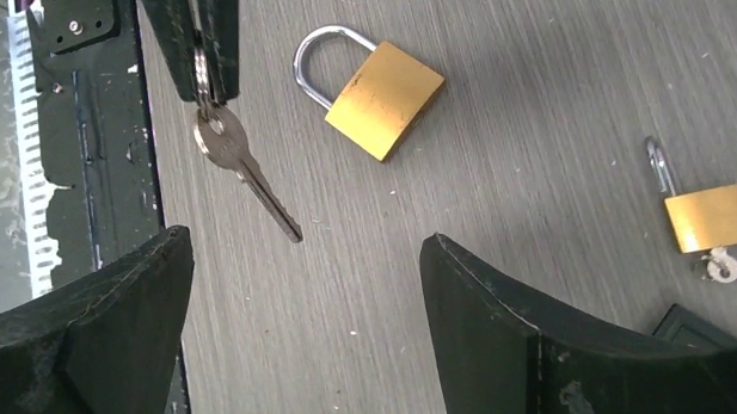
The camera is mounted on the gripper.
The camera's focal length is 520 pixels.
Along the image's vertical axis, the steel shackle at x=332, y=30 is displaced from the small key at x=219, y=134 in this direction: up.
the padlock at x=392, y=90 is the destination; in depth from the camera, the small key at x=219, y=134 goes farther
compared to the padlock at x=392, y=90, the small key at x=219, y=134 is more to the left in this shot.
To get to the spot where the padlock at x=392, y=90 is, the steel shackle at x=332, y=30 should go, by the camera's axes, 1.5 inches to the right, 1.9 inches down and 1.2 inches back.
